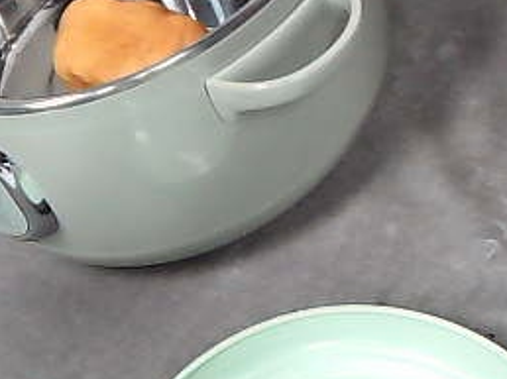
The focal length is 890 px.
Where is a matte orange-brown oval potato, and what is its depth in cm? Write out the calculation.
Position in the image: (111, 40)
Edges: (54, 56), (166, 10)
Size in the image = √((166 - 54)² + (56 - 10)²) = 121 px
Real size ≈ 6.1 cm
Depth = focal length × real size / size in the image = 890 × 6.1 / 121 = 44.9 cm
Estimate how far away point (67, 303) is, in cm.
47.4
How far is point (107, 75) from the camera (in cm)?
42.4
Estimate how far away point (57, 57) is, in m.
0.443
